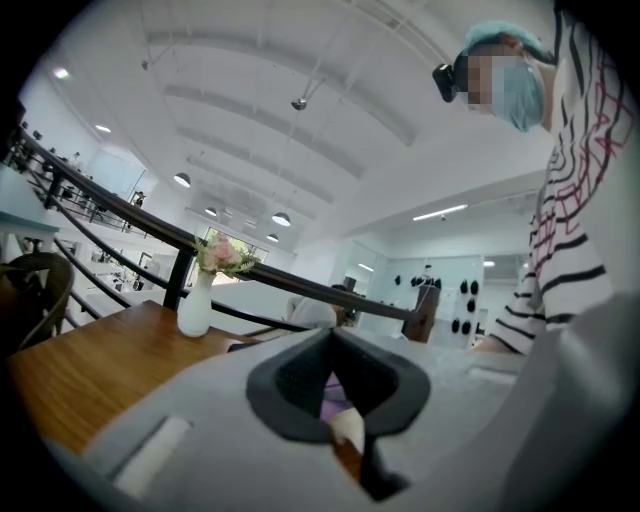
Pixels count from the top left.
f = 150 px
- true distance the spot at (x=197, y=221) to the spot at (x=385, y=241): 7.30 m
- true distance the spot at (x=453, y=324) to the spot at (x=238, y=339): 4.19 m
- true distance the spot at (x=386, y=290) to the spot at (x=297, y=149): 5.07 m
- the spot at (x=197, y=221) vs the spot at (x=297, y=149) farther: the spot at (x=197, y=221)
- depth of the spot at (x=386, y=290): 4.87 m
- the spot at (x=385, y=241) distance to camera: 5.17 m
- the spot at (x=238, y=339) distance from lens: 0.58 m
